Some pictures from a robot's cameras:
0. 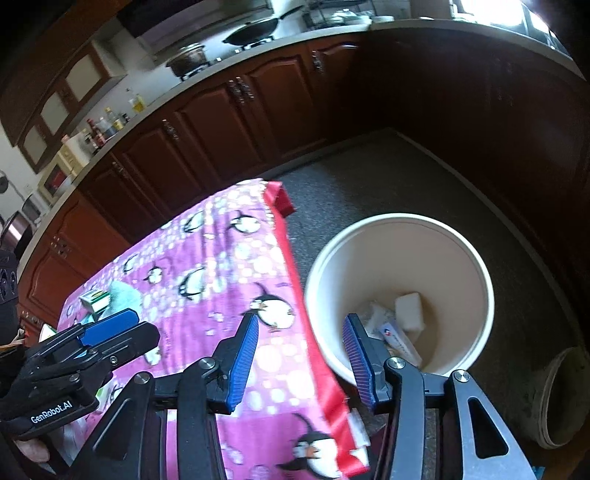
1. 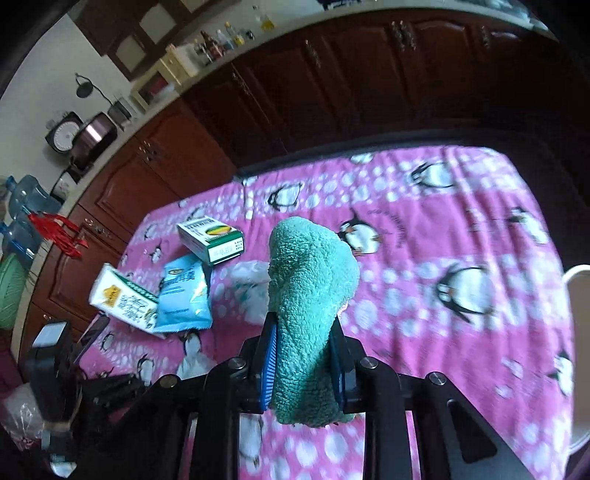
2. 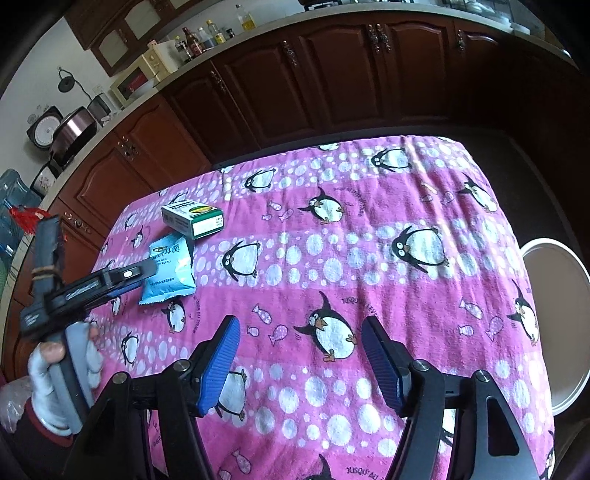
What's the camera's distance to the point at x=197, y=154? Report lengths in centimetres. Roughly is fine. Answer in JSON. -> {"answer_cm": 122}
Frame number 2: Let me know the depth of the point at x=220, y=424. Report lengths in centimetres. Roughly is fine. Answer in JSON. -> {"answer_cm": 15}
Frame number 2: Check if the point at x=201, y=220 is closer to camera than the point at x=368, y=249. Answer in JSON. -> {"answer": false}
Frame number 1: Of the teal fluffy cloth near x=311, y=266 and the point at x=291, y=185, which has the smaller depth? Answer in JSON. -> {"answer": "teal fluffy cloth near x=311, y=266"}
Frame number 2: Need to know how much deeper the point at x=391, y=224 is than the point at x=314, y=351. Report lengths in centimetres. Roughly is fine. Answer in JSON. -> {"answer_cm": 3}
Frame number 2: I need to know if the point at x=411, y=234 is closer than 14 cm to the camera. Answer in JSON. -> {"answer": false}
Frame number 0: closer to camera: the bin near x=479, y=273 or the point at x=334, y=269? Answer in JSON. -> {"answer": "bin near x=479, y=273"}
